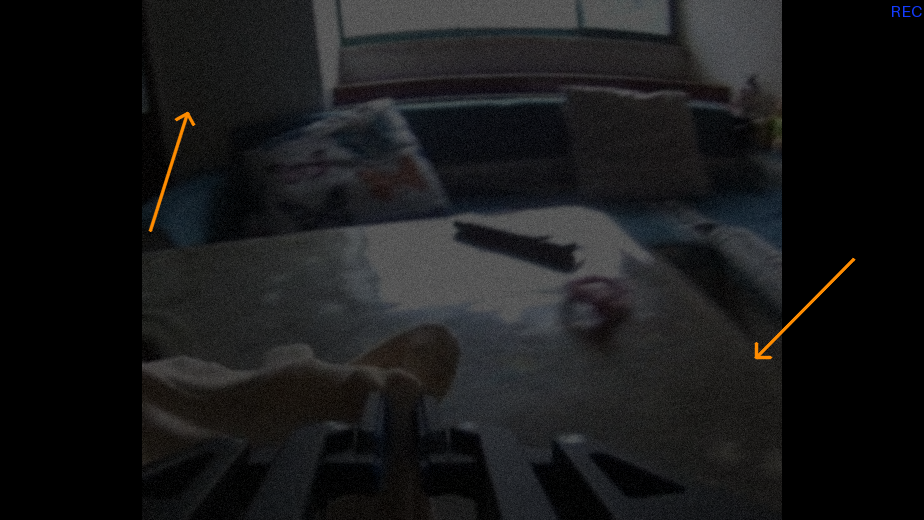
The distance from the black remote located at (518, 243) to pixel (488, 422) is 28 cm.
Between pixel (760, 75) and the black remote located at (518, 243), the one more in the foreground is the black remote located at (518, 243).
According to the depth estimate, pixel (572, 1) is 248 cm from the camera.
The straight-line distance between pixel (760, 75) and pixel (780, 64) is 18 cm.
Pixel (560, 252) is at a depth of 50 cm.
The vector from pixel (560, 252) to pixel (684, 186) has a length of 153 cm.
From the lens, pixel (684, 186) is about 178 cm away.
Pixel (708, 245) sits 136 cm from the camera.
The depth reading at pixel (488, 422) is 29 cm.
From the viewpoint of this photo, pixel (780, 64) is 173 cm away.
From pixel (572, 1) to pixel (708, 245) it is 184 cm.
